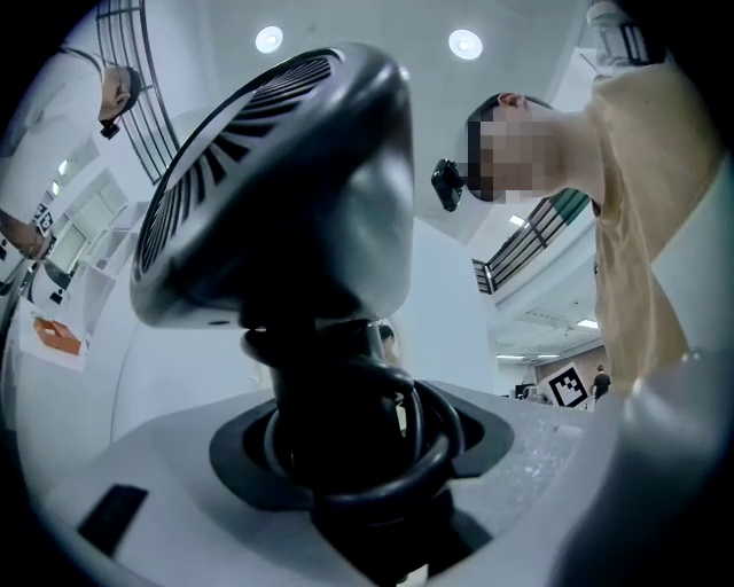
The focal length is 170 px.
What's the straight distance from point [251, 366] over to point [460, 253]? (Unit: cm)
About 123.5 cm, straight-line.

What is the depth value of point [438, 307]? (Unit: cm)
It's about 78.3 cm away.

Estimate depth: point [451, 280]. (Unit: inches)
Point [451, 280] sits about 34.6 in away.

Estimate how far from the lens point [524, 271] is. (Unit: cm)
Estimated at 212.1 cm.

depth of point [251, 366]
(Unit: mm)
About 555 mm from the camera.

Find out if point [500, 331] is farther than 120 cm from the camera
yes

